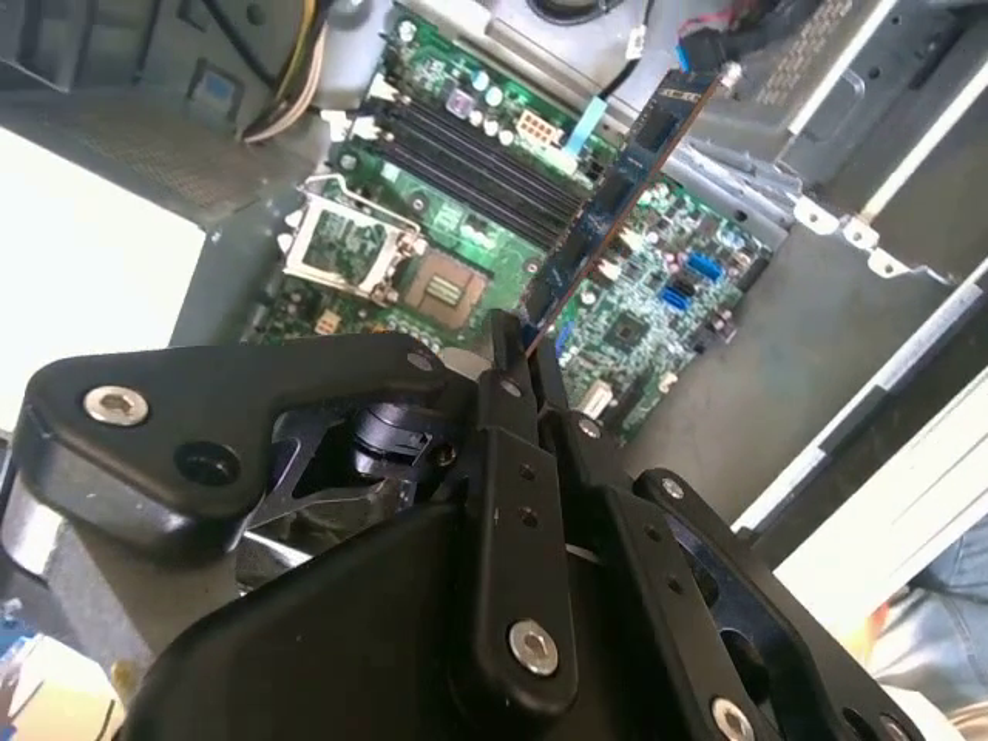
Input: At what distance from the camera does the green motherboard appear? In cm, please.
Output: The z-distance from the camera to the green motherboard is 34.4 centimetres.
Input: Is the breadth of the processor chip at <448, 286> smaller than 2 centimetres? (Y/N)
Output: N
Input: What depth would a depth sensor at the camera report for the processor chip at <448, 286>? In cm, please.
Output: The processor chip at <448, 286> lies at roughly 36.4 centimetres from the camera.
